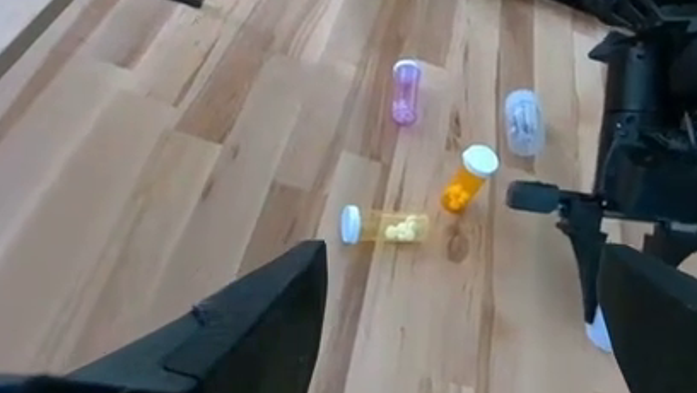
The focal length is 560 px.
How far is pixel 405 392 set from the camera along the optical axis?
0.379 metres

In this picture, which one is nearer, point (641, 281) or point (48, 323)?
point (641, 281)

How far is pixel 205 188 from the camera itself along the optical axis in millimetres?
424

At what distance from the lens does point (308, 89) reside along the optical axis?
501mm

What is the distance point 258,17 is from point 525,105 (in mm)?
269

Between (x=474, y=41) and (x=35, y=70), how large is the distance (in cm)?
41.0

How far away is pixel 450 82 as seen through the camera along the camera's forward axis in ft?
1.801

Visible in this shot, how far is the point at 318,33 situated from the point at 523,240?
279 millimetres

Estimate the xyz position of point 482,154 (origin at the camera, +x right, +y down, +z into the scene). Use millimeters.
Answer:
(104, -32, 417)

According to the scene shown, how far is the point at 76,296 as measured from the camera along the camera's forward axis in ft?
1.196

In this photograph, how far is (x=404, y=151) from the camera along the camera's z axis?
1.595 feet

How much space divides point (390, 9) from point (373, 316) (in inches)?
13.72

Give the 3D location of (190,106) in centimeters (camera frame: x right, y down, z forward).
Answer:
(-12.4, -7.2, 46.1)

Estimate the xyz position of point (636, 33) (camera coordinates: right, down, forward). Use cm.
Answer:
(20.4, -11.6, 36.3)

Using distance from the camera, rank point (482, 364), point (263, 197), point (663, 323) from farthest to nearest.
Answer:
1. point (263, 197)
2. point (482, 364)
3. point (663, 323)

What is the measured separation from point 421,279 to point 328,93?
191 mm

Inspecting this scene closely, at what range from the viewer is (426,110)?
1.703 ft

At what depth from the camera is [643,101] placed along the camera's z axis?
354 mm

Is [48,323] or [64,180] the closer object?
[48,323]

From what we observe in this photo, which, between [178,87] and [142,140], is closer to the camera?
[142,140]

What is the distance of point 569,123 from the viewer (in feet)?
1.831

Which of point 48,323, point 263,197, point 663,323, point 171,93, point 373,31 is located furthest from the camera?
point 373,31

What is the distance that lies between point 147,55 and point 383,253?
257 millimetres
